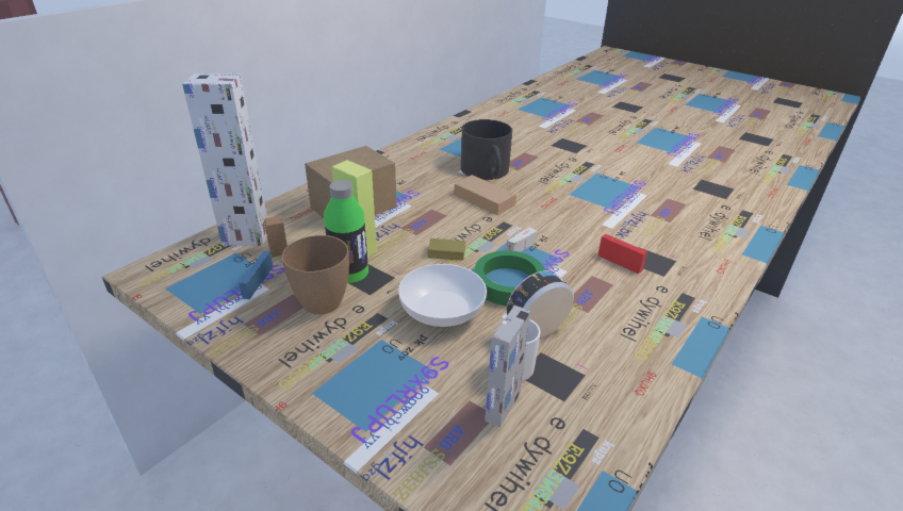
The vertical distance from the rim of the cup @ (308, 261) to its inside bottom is 0.080m.
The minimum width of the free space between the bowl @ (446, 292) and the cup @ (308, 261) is 0.069m.
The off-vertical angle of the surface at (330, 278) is 4°.
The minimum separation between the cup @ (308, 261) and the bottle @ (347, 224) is 0.008m.
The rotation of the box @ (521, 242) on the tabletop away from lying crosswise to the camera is 45°.
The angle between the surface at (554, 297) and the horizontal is 90°.
